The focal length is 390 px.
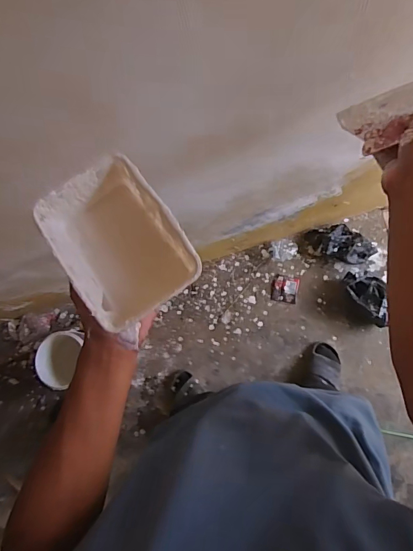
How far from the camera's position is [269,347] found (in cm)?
136.5

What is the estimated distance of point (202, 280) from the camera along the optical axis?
1.437 metres

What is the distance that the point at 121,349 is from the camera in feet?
1.448

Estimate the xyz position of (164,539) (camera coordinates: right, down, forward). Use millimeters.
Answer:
(-29, 178, 265)

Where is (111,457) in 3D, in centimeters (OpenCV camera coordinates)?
(-10.1, 19.4, 41.7)

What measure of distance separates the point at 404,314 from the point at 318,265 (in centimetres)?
99.7

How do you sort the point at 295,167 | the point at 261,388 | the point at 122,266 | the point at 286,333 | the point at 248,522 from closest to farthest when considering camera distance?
the point at 248,522
the point at 122,266
the point at 261,388
the point at 295,167
the point at 286,333

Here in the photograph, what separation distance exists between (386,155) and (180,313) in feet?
3.245

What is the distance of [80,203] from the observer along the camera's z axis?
1.510ft

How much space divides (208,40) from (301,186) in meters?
0.581

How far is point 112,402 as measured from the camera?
16.78 inches

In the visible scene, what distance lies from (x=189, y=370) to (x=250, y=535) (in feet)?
3.649

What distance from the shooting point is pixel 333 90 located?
1.905 ft

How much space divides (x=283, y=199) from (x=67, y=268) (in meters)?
0.691

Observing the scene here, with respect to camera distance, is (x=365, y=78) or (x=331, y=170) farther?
(x=331, y=170)

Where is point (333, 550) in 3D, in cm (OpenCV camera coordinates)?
(7.7, 16.7, 23.8)

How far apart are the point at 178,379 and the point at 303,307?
49.7 centimetres

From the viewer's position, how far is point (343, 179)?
3.176ft

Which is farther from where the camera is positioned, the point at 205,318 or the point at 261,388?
the point at 205,318

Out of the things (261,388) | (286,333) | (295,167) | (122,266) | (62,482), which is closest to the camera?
(62,482)

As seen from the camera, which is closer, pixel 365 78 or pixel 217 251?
pixel 365 78

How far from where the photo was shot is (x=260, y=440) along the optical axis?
0.414m

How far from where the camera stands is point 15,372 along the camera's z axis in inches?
56.96
